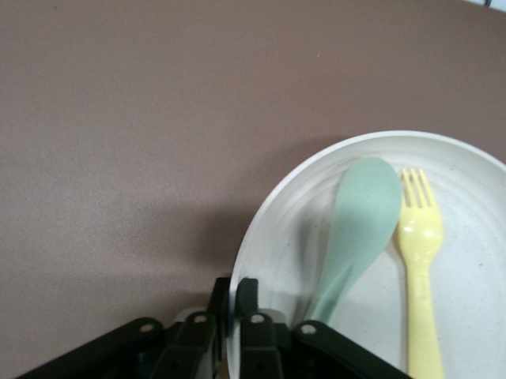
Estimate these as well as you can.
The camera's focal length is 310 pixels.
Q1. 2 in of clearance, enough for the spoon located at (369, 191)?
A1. Yes

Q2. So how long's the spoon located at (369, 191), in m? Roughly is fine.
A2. I'd put the spoon located at (369, 191) at 0.08 m.

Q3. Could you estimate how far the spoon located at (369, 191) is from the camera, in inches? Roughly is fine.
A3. Approximately 7 in.

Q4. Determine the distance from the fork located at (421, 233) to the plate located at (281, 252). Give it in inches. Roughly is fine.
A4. They're about 3 in apart.

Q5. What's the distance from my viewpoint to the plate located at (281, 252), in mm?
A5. Somewhere near 171 mm.

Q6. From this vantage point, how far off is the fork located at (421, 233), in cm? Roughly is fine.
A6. Looks like 18 cm.

